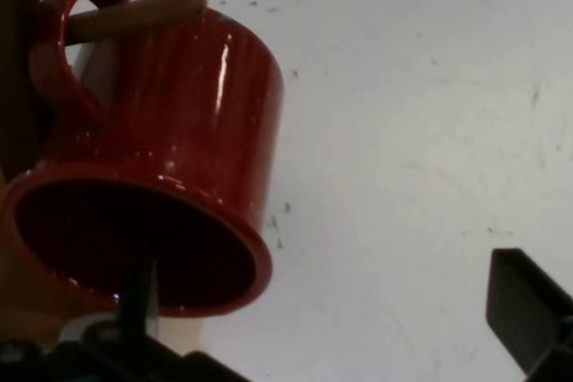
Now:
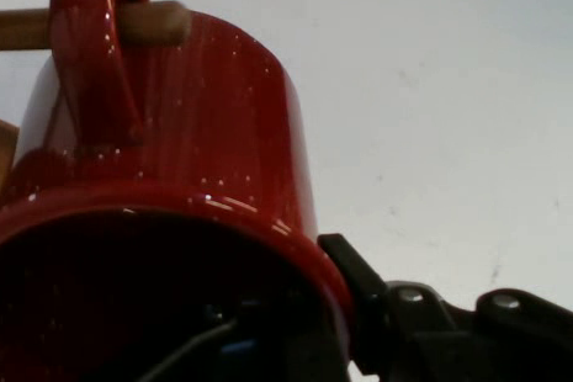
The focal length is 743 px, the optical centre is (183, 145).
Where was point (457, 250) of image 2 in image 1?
[496, 83]
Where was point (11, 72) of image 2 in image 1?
hidden
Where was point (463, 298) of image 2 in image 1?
[505, 124]
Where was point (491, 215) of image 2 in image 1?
[525, 43]
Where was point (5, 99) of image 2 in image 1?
hidden
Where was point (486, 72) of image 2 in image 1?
out of view
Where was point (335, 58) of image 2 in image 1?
out of view
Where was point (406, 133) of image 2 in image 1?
out of view
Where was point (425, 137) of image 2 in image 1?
out of view
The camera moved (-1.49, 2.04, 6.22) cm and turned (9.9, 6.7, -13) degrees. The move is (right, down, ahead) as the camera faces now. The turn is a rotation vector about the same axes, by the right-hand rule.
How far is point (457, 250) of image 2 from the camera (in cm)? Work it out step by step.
Match in image 1: (496, 83)
Lens distortion: small
With the camera's turn undone = (496, 83) rotated by (-9.9, -6.7, 13) degrees = (392, 271)
Shift in x = 392 - 457 = -65 px
Pixels from centre = 392 - 183 = 209 px
Depth = (focal length * move right - pixels from centre * move ahead) / shift = (743 * (-1.49) - 209 * 6.22) / (-65) = (-1107.07 - 1299.98) / (-65) = -2407.05 / (-65) = 37.0 cm
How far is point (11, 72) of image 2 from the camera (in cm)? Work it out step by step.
Match in image 1: hidden, so can't triangulate
Depth by eye: about 36.5 cm
